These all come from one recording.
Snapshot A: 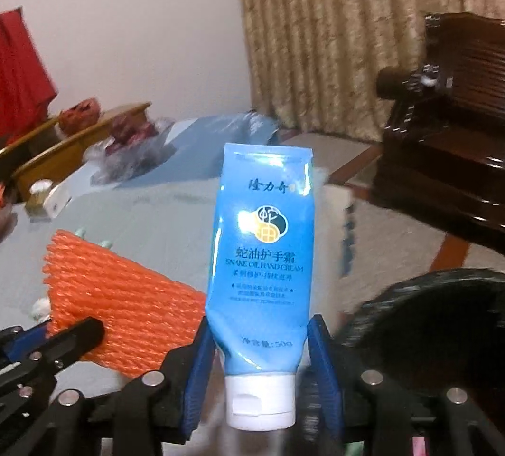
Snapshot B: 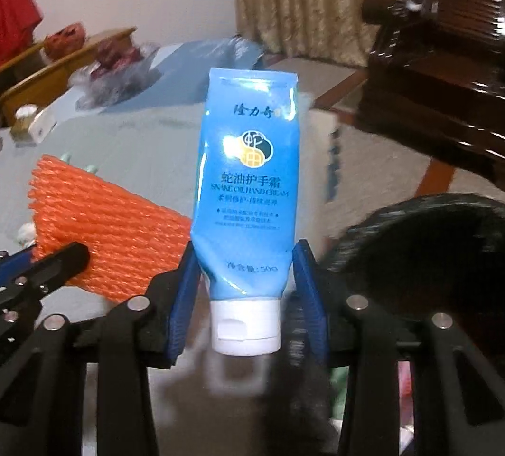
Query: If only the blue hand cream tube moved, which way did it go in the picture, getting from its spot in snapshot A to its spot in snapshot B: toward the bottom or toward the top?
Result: Toward the top.
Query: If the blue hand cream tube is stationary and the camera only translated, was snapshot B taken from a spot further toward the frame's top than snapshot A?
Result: No.
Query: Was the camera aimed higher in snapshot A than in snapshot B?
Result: Yes.
